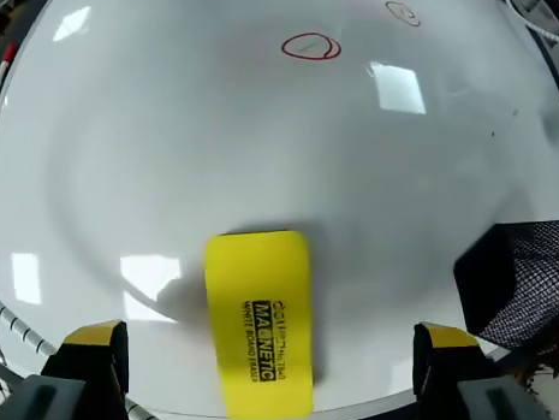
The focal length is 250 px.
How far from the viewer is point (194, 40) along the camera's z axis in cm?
15.1

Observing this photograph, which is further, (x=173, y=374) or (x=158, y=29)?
(x=158, y=29)

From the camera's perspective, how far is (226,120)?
0.15m

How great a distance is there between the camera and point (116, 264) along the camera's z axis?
5.23 inches

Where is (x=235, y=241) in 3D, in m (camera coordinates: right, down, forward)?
(-0.021, 0.015, 0.117)

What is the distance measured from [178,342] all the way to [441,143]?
22.8 cm

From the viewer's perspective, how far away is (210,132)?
14.5 cm

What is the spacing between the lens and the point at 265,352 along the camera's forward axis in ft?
0.36

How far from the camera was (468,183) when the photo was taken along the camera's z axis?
15.8 centimetres

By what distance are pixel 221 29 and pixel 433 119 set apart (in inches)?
6.87

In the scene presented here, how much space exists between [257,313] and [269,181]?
0.240 ft

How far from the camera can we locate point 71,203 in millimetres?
133

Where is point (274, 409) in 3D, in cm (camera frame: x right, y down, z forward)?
(-0.2, 10.9, 10.8)

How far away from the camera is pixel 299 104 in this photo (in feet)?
0.50

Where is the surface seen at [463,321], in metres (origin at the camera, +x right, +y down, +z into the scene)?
(0.148, 0.087, 0.148)

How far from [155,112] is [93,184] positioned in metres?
0.06

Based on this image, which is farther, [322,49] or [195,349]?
[322,49]

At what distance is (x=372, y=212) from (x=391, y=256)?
3.1 centimetres

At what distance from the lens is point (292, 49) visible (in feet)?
0.51

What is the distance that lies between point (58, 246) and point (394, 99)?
0.27 m
